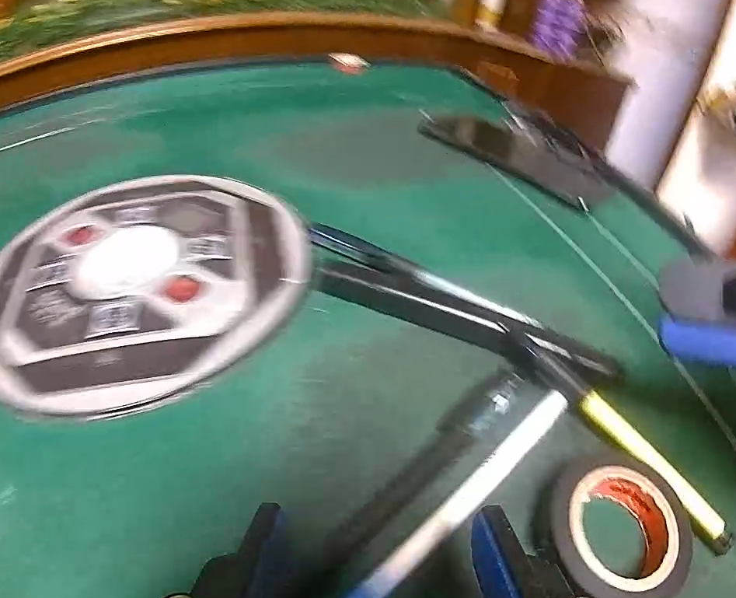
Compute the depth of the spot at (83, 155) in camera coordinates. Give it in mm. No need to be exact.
It's 334 millimeters away.
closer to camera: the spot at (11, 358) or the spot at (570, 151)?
The spot at (11, 358) is nearer the lens.
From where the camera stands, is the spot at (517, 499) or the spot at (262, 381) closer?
That would be the spot at (517, 499).
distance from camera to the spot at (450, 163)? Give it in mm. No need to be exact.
Maybe 363 millimeters.
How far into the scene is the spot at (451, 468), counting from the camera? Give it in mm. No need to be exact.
The camera is 160 millimeters from the spot at (451, 468).
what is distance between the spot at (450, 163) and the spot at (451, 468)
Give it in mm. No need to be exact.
About 265 millimeters, straight-line.
